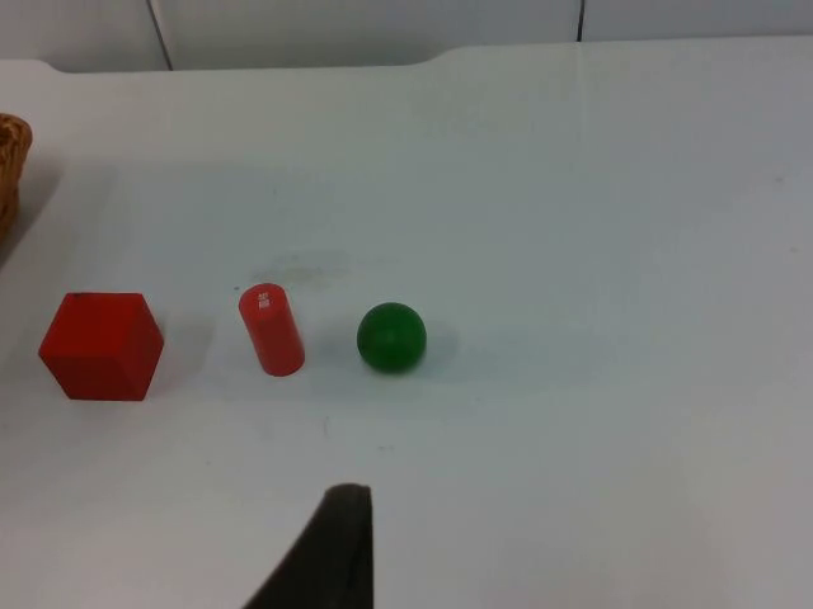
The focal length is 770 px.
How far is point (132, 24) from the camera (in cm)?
73.4
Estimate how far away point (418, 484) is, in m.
0.43
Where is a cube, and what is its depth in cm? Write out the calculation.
Position in the image: (102, 345)
Edges: (41, 346), (163, 346)
Size in the image = 163 - 41 = 122 px
True size ~ 7.4 cm
Depth = focal length * true size / size in the image = 770 * 7.4 / 122 = 46.7 cm
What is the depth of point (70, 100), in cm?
71.4
